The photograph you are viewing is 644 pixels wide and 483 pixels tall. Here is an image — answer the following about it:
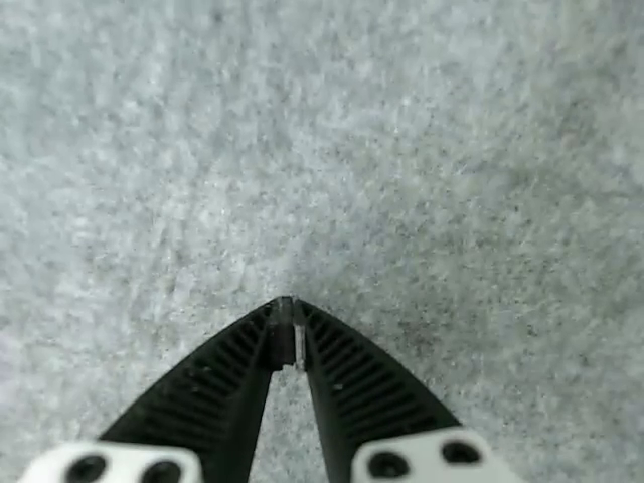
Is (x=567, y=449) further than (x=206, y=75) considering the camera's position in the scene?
Yes

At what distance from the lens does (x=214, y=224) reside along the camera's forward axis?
125 mm

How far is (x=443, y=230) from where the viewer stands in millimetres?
123

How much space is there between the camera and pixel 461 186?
12.0 cm

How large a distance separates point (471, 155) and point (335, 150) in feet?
0.115

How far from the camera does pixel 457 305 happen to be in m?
0.128

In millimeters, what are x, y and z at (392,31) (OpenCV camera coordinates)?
(20, -50, 112)

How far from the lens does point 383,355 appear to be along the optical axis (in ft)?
0.333

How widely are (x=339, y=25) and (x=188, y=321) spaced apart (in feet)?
0.292

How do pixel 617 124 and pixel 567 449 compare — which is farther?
pixel 567 449

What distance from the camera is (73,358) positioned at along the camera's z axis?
136 millimetres

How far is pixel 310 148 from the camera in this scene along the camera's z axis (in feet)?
0.391

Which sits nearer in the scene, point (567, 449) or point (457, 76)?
point (457, 76)

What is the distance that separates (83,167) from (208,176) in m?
0.033

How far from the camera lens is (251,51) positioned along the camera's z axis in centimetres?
11.4

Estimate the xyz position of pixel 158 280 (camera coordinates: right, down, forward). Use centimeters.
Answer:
(-4.2, 1.2, 12.9)

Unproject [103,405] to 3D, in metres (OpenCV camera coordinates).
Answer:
(-0.062, 0.051, 0.139)

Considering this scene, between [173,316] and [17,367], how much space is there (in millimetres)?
51

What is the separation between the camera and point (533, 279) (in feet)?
0.413

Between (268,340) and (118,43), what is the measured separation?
0.082m

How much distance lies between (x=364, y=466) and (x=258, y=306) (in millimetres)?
63
